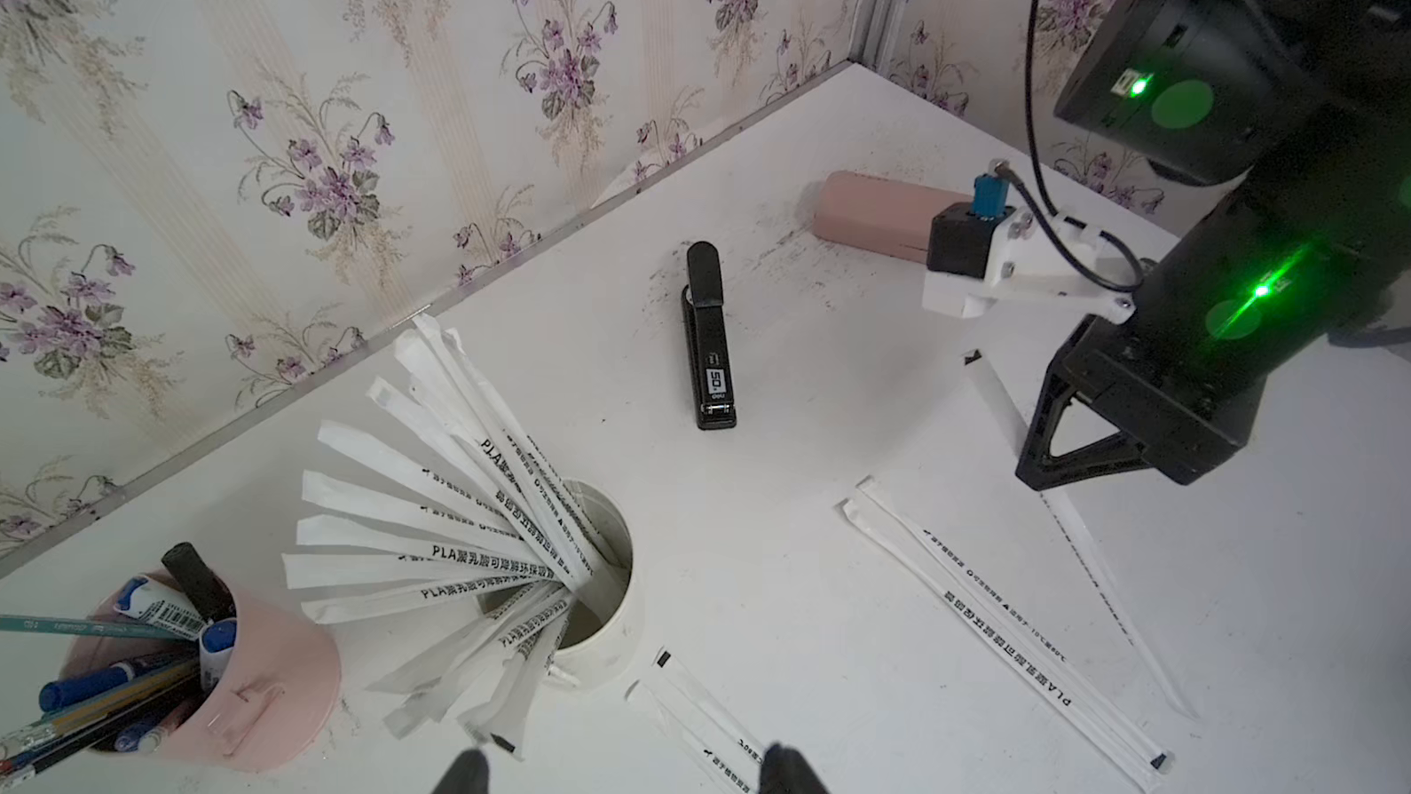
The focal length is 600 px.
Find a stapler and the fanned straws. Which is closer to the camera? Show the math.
Stapler: pixel (710, 346), depth ≈ 48.5 cm
Fanned straws: pixel (444, 522), depth ≈ 30.5 cm
Compare the depths: 30.5 < 48.5
Closer: fanned straws
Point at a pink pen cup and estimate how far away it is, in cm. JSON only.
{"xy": [269, 701], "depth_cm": 34.2}
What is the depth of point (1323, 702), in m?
0.38
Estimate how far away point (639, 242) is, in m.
0.61
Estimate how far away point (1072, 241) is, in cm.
27.1
